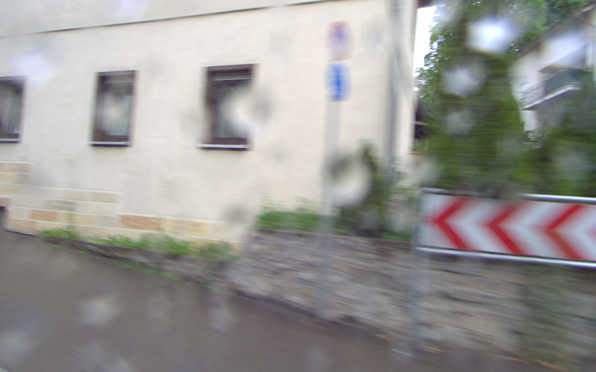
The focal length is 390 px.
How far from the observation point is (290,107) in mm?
5629

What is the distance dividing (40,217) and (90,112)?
2087 millimetres

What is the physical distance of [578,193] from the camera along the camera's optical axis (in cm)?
624

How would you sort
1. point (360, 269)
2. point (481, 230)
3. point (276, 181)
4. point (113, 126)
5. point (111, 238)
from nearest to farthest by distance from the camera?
point (481, 230) → point (360, 269) → point (276, 181) → point (111, 238) → point (113, 126)

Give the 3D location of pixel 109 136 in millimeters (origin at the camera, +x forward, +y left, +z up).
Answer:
(7112, 3410, 863)

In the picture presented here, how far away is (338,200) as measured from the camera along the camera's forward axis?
208 inches

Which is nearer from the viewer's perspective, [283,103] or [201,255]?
[201,255]

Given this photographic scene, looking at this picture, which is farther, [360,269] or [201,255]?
[201,255]

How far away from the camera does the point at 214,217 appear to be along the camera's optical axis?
232 inches

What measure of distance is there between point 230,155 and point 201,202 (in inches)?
33.2

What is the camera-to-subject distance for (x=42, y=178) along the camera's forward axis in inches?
283

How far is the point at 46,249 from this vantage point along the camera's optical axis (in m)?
6.63

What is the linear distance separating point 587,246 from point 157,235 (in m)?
5.62

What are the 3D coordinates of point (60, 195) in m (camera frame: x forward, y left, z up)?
(7.00, 4.24, -0.17)

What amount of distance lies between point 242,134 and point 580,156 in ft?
19.2

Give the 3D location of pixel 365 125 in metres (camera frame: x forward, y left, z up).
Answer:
(5.21, -0.90, 0.78)

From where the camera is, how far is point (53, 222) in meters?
6.97

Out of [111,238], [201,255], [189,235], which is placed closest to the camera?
[201,255]

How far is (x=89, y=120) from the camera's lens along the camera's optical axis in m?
6.95

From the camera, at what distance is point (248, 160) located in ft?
18.9

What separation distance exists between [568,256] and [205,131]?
4.96 meters

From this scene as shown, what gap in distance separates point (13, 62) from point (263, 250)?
6651 mm
